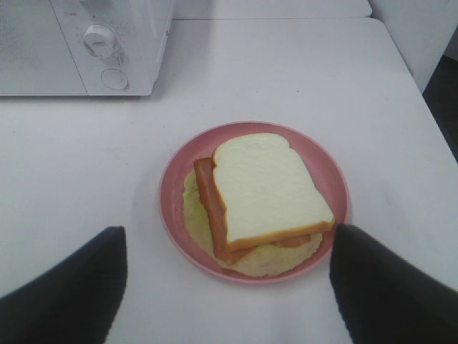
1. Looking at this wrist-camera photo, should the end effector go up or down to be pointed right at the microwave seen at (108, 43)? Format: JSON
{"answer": "up"}
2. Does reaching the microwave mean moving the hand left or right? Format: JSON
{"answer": "left"}
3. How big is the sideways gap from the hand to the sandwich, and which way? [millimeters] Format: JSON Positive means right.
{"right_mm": 46}
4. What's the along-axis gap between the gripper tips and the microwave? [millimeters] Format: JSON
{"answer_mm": 364}
